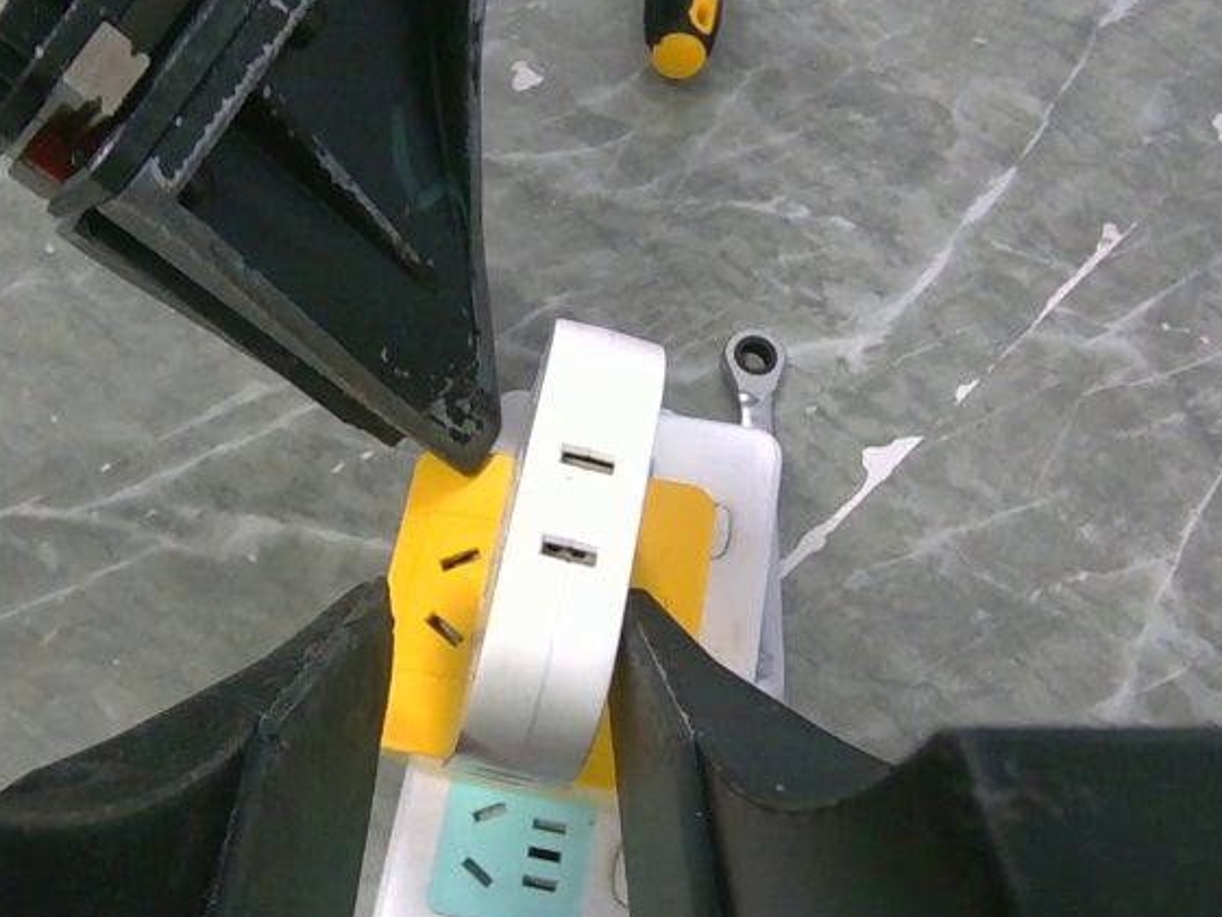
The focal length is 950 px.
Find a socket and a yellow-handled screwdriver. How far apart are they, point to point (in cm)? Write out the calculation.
Socket: at (510, 865), depth ≈ 20.8 cm
Yellow-handled screwdriver: at (685, 49), depth ≈ 31.1 cm
Gap in the image plane ≈ 23.5 cm
Depth gap = 31.1 - 20.8 = 10.3 cm
Straight-line distance = √(gap in the image plane² + depth gap²) = √(23.5² + 10.3²) = 25.7 cm
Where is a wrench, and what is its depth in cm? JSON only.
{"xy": [754, 353], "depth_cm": 29.6}
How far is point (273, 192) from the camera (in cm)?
14.9
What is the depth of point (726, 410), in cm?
28.9
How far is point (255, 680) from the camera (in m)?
0.102
